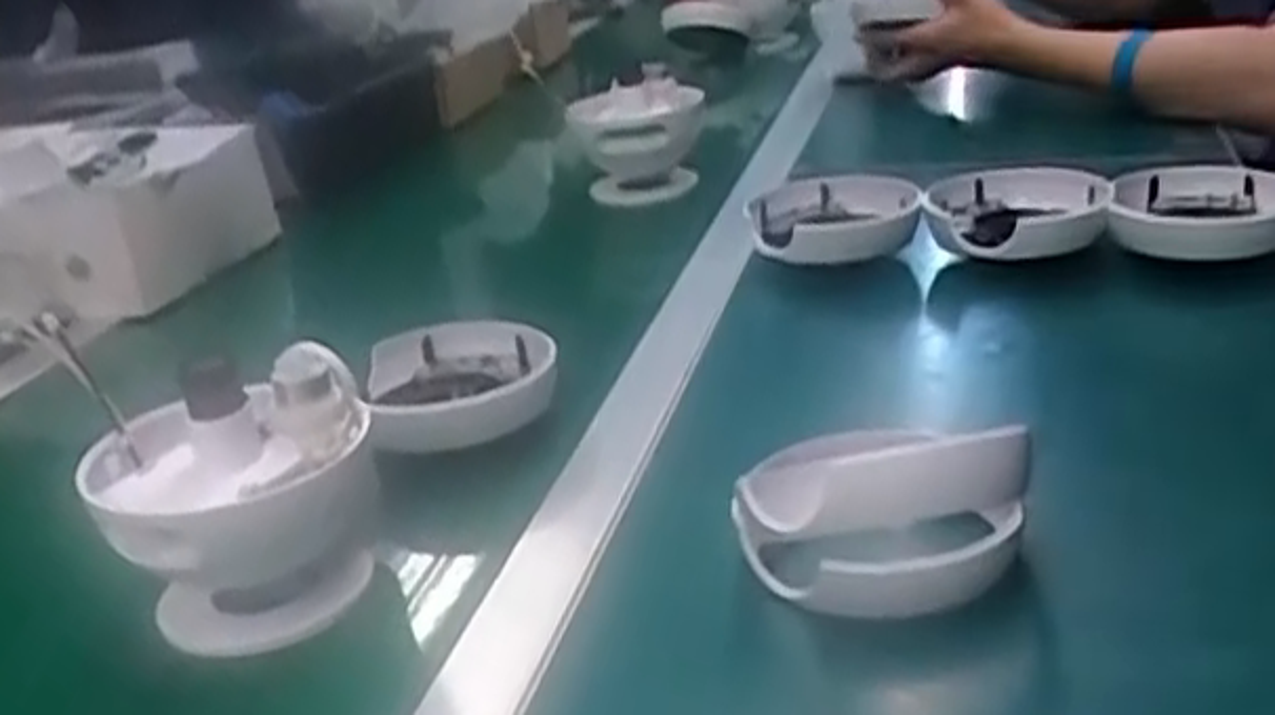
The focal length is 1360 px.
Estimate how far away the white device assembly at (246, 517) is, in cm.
57.9
